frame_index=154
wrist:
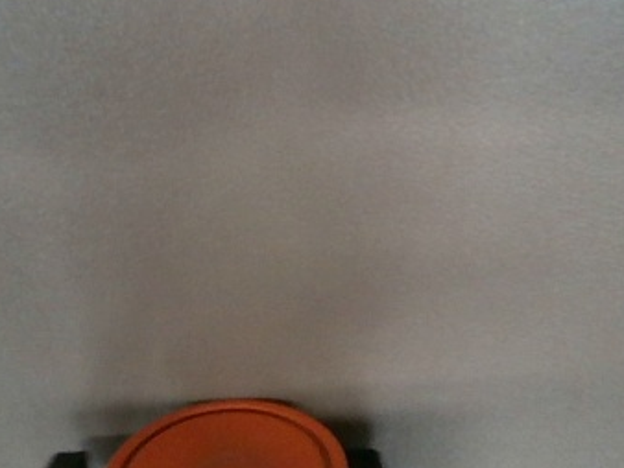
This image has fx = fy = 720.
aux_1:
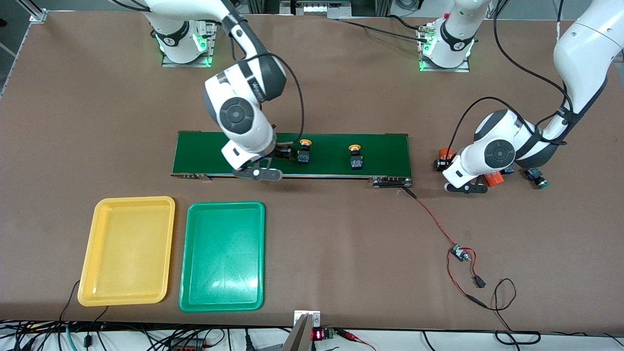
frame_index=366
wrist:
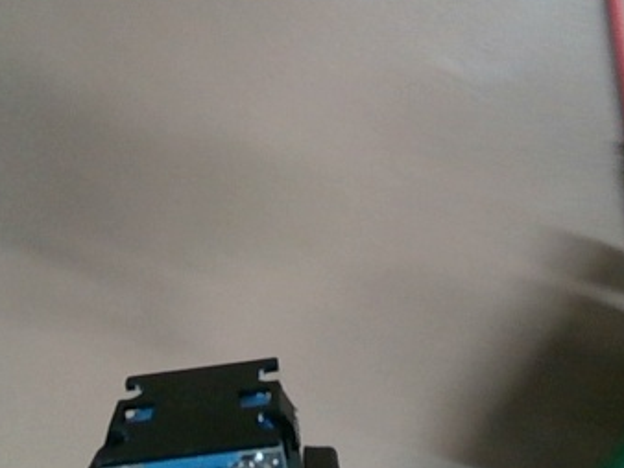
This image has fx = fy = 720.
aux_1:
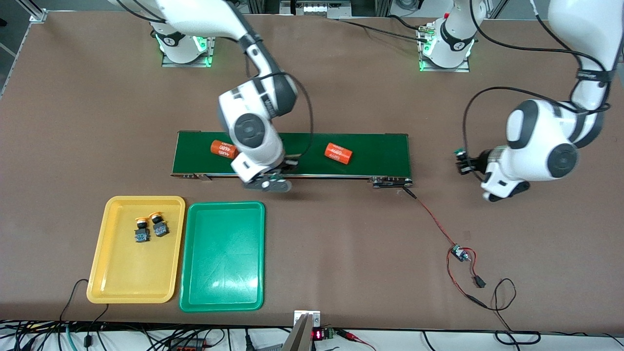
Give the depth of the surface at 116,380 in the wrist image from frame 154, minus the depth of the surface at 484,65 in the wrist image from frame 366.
-9.2 centimeters.
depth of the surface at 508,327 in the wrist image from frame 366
About 28.5 centimeters.
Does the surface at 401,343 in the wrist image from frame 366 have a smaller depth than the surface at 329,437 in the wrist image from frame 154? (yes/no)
No.
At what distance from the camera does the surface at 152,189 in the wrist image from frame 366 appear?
About 25.4 centimeters.
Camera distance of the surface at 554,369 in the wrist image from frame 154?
About 14.6 centimeters.
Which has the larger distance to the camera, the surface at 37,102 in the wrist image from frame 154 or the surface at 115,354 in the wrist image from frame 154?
The surface at 115,354 in the wrist image from frame 154.
